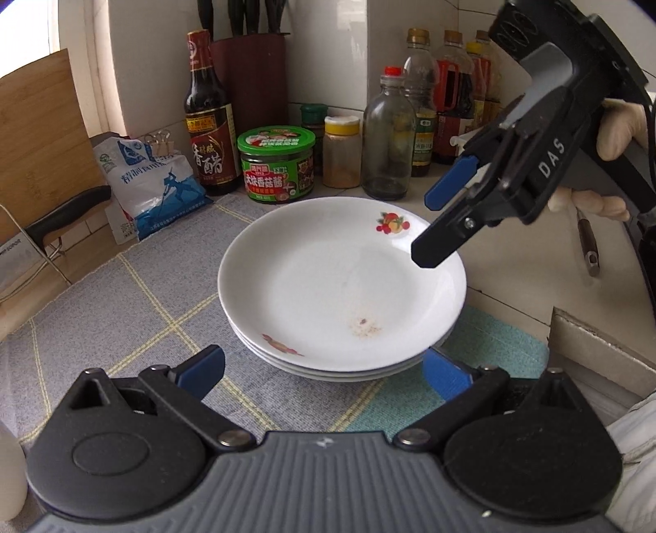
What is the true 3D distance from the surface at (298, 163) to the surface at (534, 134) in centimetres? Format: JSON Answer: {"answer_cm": 30.5}
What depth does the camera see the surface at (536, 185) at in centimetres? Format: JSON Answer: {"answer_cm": 9.4}
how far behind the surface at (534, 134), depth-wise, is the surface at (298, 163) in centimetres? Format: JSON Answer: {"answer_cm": 26.7}
